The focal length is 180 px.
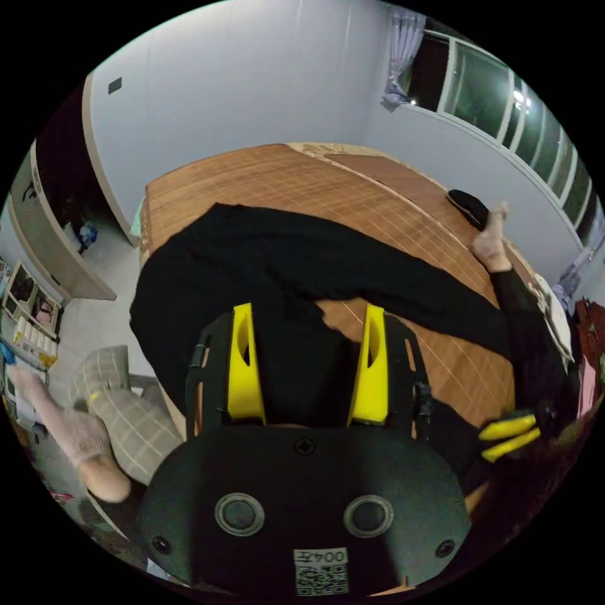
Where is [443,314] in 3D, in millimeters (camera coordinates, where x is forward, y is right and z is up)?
(336, 322, -17)

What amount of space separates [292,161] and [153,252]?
31.63 inches

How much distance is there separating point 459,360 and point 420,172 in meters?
1.58

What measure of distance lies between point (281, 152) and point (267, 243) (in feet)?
2.97

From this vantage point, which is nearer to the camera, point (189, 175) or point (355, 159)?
point (189, 175)

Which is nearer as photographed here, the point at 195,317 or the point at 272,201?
the point at 195,317

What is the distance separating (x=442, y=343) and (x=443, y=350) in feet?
0.06

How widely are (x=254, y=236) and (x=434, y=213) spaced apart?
0.79 metres

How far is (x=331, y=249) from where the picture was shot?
39.0cm

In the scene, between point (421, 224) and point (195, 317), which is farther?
point (421, 224)

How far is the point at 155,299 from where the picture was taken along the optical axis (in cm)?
28.3

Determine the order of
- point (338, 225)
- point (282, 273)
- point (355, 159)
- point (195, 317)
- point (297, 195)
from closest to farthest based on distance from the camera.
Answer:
point (195, 317)
point (282, 273)
point (338, 225)
point (297, 195)
point (355, 159)

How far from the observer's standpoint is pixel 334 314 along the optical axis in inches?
12.45

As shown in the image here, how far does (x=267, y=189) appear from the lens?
21.42 inches

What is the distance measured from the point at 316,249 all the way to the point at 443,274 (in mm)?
364

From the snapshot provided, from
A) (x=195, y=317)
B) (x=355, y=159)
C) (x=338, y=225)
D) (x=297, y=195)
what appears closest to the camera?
(x=195, y=317)

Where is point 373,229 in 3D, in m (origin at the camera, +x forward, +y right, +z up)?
(0.468, 0.203, 0.229)

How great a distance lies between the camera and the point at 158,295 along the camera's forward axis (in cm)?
28.7

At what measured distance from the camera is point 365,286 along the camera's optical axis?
1.084 feet

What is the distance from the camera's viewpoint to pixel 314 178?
630mm

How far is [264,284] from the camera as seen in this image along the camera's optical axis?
315mm

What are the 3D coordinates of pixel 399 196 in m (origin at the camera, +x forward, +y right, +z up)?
(0.632, 0.423, 0.490)

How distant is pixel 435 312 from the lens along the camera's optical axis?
33.6 centimetres
